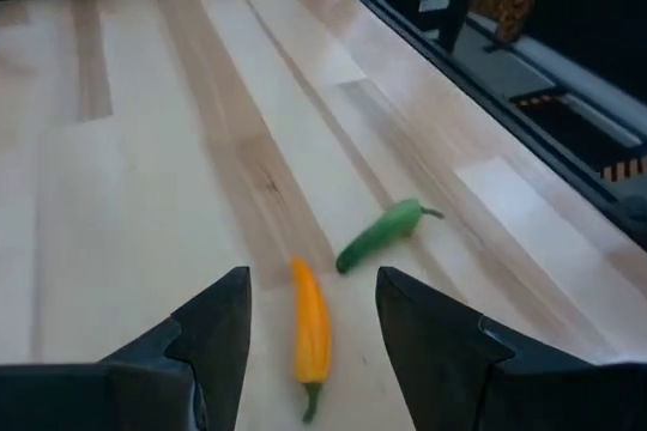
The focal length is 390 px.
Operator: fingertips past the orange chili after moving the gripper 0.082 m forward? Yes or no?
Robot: yes
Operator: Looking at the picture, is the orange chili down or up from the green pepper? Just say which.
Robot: down
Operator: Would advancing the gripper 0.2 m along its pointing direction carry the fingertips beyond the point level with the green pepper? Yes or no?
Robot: yes
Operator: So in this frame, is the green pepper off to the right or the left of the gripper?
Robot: right
